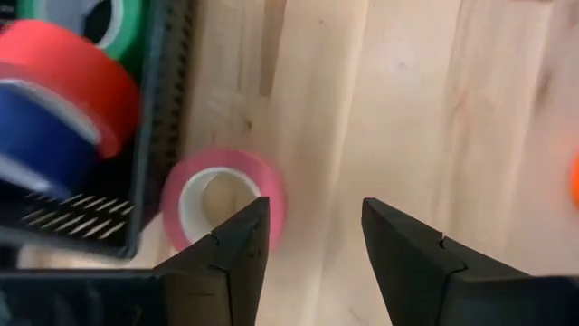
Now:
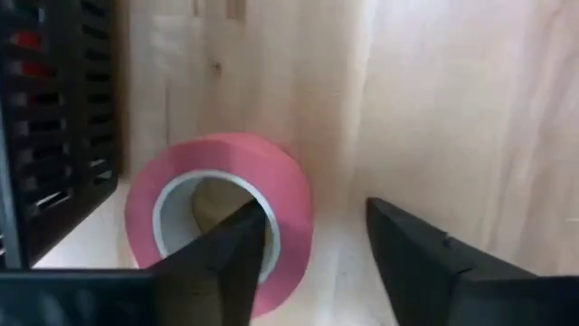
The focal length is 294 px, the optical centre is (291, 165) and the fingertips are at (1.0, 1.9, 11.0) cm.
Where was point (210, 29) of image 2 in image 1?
[247, 101]
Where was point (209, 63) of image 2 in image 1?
[244, 121]
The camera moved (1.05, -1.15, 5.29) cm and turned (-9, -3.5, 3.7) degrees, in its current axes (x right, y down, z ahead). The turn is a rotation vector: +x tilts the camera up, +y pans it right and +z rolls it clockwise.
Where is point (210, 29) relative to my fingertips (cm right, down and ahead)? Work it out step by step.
In image 1: (247, 101)
Lens distortion: small
Without the rotation = (247, 101) rotated by (9, 3.5, -3.7) degrees = (258, 54)
Disparity in x = 258 - 210 = 48 px
Pixels from centre = 258 - 291 = -33 px
Depth = (focal length * move right - pixels from centre * move ahead) / disparity = (294 * 1.05 - (-33) * 5.29) / 48 = (308.7 - (-174.57)) / 48 = 483.27 / 48 = 10.1 cm
Right of the camera = (x - centre x) * depth / focal length = (210 - 291) * 10.1 / 294 = -2.8 cm
Down from the camera = (y - centre y) * depth / focal length = (29 - 165) * 10.1 / 294 = -4.7 cm
Offset = (right, down, depth) - fingertips = (-2.8, -4.7, 10.1) - (1.0, 1.9, 11.0) = (-3.8, -6.6, -0.9) cm
Between the fingers? no
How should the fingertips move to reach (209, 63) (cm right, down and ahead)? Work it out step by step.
In image 1: (244, 121)
Lens distortion: small
Without the rotation = (244, 121) rotated by (9, 3.5, -3.7) degrees = (257, 76)
Disparity in x = 257 - 209 = 48 px
Pixels from centre = 257 - 291 = -34 px
Depth = (focal length * move right - pixels from centre * move ahead) / disparity = (294 * 1.05 - (-34) * 5.29) / 48 = (308.7 - (-179.86)) / 48 = 488.56 / 48 = 10.2 cm
Right of the camera = (x - centre x) * depth / focal length = (209 - 291) * 10.2 / 294 = -2.8 cm
Down from the camera = (y - centre y) * depth / focal length = (63 - 165) * 10.2 / 294 = -3.5 cm
Offset = (right, down, depth) - fingertips = (-2.8, -3.5, 10.2) - (1.0, 1.9, 11.0) = (-3.8, -5.4, -0.8) cm
Between the fingers? no
